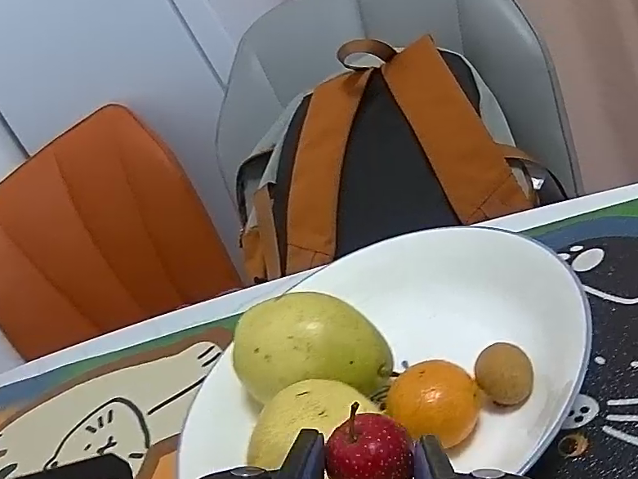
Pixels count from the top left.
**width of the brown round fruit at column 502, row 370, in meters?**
I'd estimate 0.028 m.

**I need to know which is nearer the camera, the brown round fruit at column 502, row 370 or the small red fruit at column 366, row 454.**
The small red fruit is the nearer one.

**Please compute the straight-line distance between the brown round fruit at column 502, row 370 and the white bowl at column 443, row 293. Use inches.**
~3.3 in

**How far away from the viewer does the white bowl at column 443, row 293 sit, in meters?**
It's 0.325 m away.

